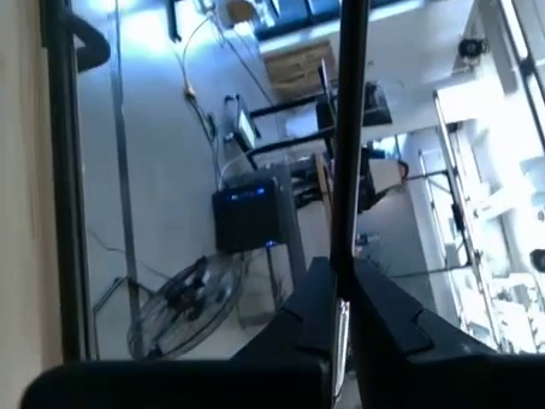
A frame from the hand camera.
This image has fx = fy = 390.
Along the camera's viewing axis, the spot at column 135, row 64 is 2.34m out.
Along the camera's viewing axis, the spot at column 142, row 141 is 2.24m out.
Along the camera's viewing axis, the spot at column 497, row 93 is 4.53m out.
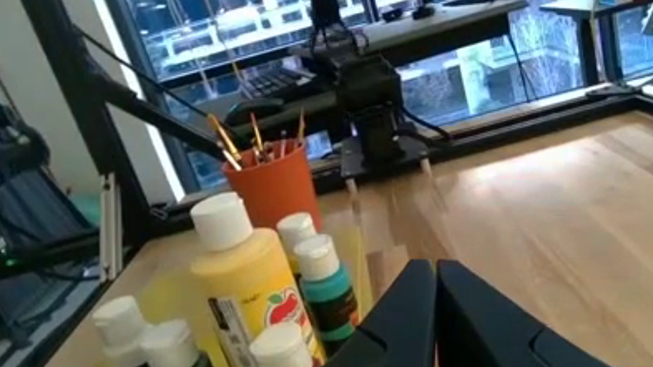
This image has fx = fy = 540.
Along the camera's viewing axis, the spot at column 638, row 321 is 0.34m out.
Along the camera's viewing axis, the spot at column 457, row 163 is 0.73m out.
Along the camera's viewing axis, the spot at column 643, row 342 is 0.32m out.
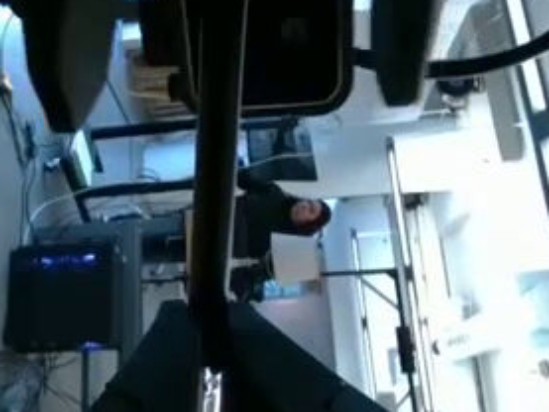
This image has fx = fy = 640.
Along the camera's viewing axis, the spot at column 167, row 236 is 3.23m out.
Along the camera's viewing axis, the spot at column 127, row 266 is 2.91m out.
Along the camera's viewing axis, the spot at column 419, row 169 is 5.32m out.
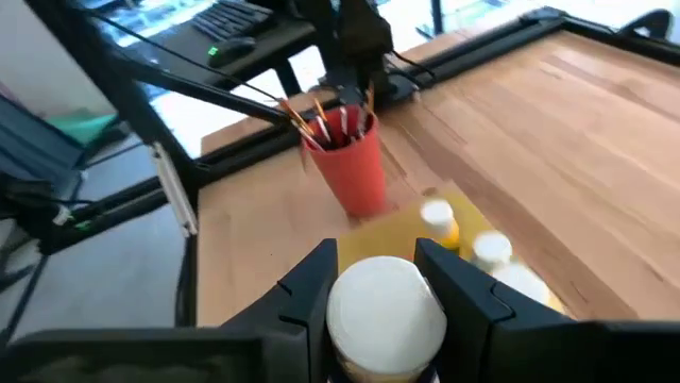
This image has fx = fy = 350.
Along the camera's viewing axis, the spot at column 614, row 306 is 0.30m out.
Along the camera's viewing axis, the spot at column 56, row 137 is 2.73m out.
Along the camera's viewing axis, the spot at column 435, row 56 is 0.67m out.
